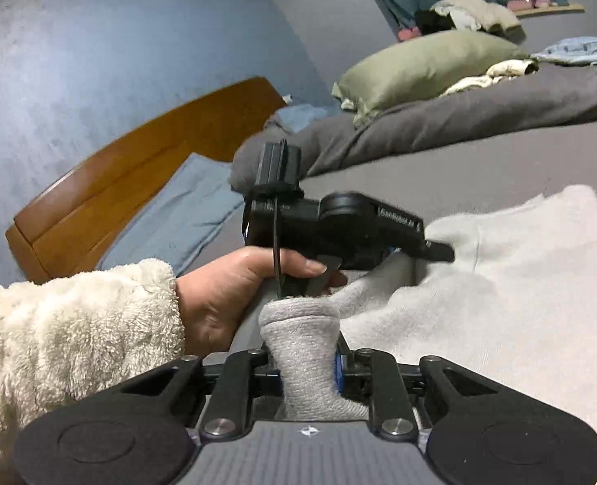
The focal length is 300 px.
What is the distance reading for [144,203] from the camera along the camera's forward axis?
49.14 inches

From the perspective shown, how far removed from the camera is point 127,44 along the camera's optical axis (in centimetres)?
139.3

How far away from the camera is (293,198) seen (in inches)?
10.37

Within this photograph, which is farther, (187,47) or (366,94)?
(187,47)

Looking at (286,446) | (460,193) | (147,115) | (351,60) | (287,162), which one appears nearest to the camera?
(286,446)

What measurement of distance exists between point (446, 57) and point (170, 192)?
3.854 ft

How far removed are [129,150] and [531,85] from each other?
60.36 inches

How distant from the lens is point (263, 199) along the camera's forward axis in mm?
265

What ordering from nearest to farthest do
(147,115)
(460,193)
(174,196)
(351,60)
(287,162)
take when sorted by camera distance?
(287,162) < (460,193) < (174,196) < (147,115) < (351,60)

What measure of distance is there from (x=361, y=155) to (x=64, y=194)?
3.911ft

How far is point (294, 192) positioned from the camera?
0.263m

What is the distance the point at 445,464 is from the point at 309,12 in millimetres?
2938

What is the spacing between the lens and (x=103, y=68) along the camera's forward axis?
1297 millimetres

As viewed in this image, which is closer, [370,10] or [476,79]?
[476,79]

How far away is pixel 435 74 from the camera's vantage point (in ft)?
2.531

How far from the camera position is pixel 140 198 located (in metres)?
1.242

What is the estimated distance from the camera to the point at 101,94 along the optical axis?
1302 millimetres

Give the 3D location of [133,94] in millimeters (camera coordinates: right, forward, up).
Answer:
(-973, 1443, 898)

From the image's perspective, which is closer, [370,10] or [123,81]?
[123,81]

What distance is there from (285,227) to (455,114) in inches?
22.48

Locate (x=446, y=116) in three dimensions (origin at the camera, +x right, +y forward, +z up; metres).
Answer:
(0.340, 0.604, 0.301)

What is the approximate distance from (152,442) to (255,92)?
2167 mm

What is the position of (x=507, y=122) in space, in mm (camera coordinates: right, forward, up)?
(453, 508, 276)
